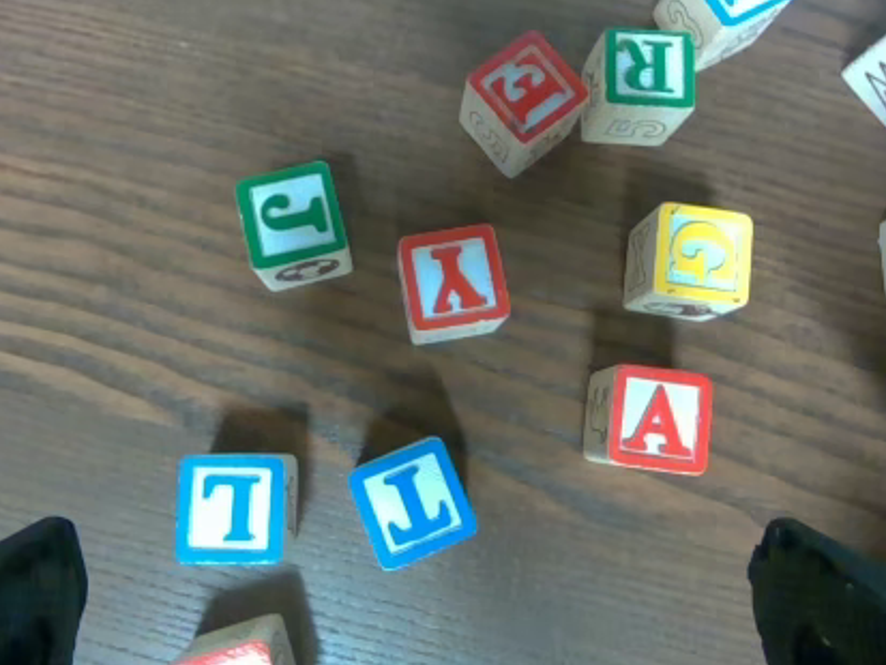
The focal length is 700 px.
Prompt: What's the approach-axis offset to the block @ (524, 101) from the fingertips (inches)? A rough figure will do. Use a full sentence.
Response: The gripper's remaining advance to be level with the block @ (524, 101) is 6 inches.

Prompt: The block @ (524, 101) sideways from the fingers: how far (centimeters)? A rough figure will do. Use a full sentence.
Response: The left-right offset of the block @ (524, 101) with respect to the end effector is 4 centimeters to the right.

